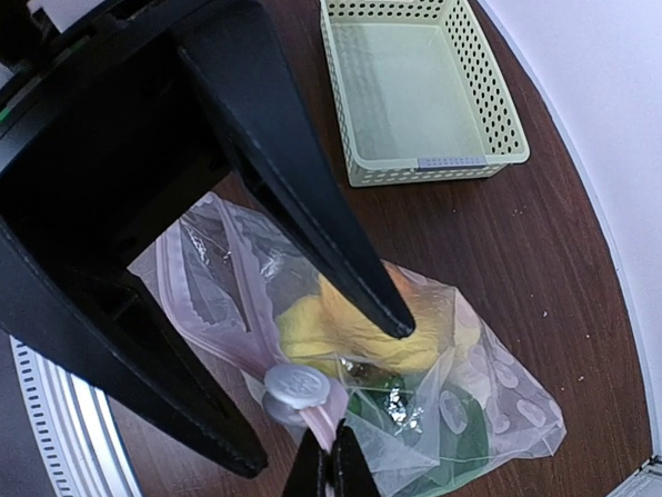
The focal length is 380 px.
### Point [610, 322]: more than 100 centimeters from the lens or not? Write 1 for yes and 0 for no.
0

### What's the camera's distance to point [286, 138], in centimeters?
Approx. 6.6 centimeters.

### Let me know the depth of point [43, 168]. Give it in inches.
Approx. 2.4 inches.

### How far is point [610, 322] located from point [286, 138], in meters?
Approx. 0.570 meters.

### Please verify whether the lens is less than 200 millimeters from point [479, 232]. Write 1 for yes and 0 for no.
0

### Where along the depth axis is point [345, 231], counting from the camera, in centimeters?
Approx. 7.1 centimeters.

